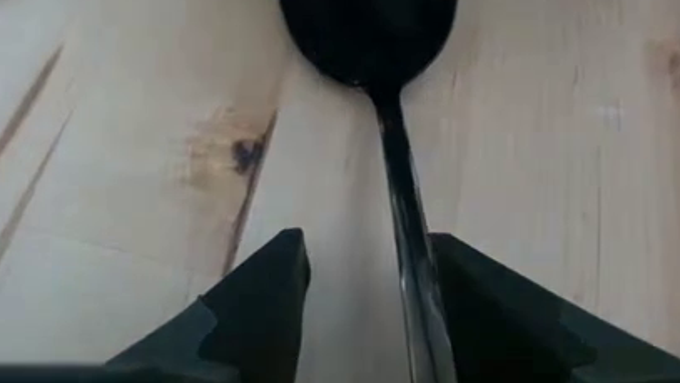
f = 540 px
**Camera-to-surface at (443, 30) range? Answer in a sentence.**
The range from the camera to the surface at (443, 30) is 12.6 cm.

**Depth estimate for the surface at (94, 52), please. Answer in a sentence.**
In camera coordinates, the surface at (94, 52) has a depth of 12.0 cm.

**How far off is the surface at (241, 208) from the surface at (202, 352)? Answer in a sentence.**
A straight line from the surface at (202, 352) to the surface at (241, 208) would be 5.4 cm long.

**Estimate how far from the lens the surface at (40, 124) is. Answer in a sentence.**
The surface at (40, 124) lies at roughly 11.2 cm from the camera.

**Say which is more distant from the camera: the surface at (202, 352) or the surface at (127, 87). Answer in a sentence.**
Between the surface at (202, 352) and the surface at (127, 87), the object deeper in the scene is the surface at (127, 87).

